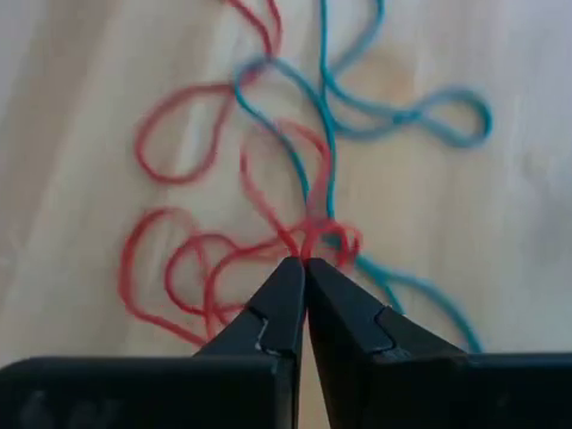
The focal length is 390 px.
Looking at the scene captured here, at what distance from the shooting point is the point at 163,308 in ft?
0.441

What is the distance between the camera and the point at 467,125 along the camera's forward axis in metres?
0.169

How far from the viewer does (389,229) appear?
152 millimetres

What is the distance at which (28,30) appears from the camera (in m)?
0.159

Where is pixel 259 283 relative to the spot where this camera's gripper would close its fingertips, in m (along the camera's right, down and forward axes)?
(-0.017, 0.007, 0.031)

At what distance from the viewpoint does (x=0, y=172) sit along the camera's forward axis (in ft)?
0.463

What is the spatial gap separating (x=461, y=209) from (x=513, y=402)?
0.133 m

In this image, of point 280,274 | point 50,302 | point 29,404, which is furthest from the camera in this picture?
point 50,302

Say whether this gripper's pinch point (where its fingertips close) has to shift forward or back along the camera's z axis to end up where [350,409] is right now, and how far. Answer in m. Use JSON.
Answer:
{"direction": "back", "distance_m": 0.038}

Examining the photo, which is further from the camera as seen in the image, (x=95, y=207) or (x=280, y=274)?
(x=95, y=207)

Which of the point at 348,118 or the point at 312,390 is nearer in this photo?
the point at 312,390

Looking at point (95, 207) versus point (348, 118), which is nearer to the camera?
point (95, 207)

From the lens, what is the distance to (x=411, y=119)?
0.546 ft

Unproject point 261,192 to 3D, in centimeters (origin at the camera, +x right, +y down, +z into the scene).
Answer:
(-1.0, -0.9, 15.0)

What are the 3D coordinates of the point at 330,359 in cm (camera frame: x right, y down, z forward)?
(0.9, 3.1, 8.3)

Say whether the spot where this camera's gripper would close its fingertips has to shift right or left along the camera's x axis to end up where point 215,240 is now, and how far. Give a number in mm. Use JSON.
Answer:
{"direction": "left", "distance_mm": 34}

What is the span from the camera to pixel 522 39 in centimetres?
18.6

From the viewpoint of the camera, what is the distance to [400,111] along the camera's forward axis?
167 millimetres

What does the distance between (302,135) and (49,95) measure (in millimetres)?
103

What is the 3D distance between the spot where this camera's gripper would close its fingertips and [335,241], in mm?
41

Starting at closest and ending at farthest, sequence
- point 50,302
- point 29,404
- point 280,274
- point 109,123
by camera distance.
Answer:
1. point 29,404
2. point 280,274
3. point 50,302
4. point 109,123

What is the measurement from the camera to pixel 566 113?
0.176 meters

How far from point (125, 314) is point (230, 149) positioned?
0.072 meters

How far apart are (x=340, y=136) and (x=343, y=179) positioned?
0.019m

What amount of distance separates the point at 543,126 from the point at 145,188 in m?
0.172

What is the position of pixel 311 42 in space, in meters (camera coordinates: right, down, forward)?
(0.011, -0.077, 0.172)

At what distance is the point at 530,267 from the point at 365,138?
0.271 feet
